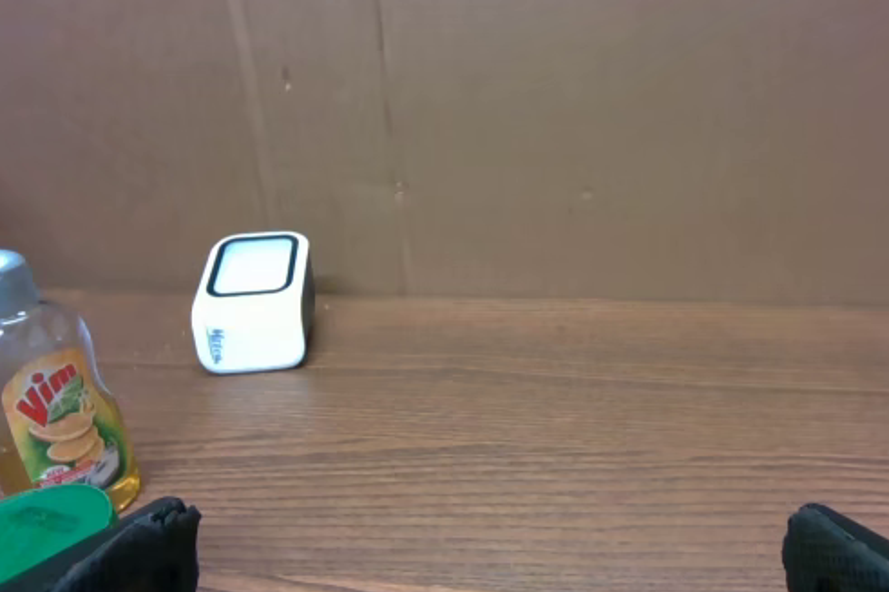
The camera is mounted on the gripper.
- The yellow bottle at x=42, y=410, relative to the gripper: left side or right side?
- Left.
- For this image, determine the depth of the yellow bottle at x=42, y=410. (Unit: cm)
- About 30.6 centimeters.
